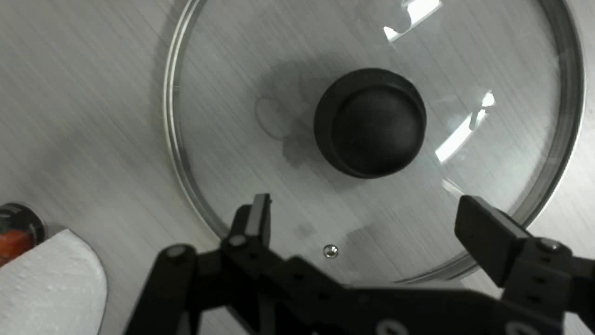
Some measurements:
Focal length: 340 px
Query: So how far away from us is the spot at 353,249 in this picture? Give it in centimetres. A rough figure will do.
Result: 24 cm
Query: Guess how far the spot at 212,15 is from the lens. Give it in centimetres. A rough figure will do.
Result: 21 cm
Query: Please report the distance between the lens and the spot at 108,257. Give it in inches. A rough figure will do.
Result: 10 in
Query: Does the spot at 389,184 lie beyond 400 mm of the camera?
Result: no
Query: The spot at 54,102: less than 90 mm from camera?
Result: no
